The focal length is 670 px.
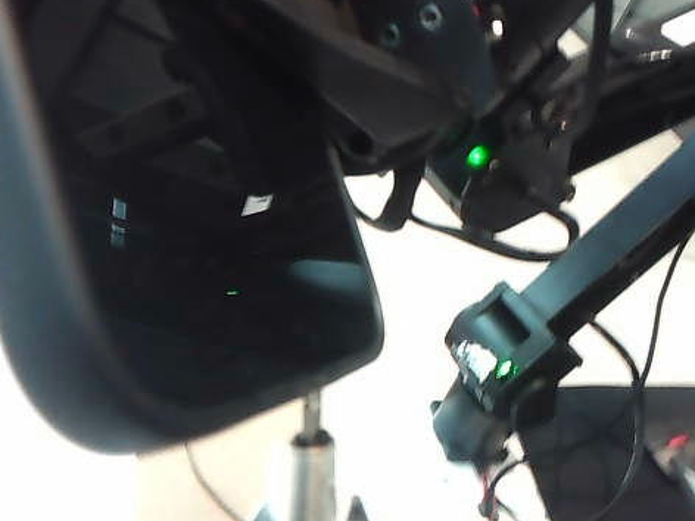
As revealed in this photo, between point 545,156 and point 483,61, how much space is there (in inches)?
5.05

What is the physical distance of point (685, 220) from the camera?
16.39 inches

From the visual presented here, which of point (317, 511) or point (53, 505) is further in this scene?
point (53, 505)

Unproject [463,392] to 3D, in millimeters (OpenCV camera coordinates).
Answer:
(88, 101, 508)

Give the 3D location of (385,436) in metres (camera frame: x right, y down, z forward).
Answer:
(0.030, 0.142, 0.540)

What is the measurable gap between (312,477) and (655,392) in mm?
687

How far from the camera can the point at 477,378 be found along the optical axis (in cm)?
46.9

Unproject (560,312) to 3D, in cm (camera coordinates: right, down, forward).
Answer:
(14.6, 3.6, 45.4)

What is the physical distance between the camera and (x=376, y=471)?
1.684 ft

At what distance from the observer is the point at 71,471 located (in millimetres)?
435

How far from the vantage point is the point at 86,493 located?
427 millimetres

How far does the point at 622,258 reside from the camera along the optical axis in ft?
1.422

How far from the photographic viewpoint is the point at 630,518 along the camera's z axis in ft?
1.775

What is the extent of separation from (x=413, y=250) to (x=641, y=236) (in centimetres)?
34.6

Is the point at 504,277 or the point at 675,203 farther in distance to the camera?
the point at 504,277

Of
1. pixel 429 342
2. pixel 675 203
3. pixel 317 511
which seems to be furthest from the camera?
pixel 429 342

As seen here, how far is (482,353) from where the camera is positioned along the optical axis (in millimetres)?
470

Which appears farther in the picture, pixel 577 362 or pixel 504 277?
pixel 504 277

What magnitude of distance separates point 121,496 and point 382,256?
0.377m

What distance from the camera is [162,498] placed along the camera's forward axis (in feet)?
1.452

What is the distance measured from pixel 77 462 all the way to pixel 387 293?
1.097ft

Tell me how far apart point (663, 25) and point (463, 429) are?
313 millimetres

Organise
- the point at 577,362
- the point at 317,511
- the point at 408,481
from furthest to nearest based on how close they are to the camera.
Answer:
the point at 408,481 → the point at 577,362 → the point at 317,511
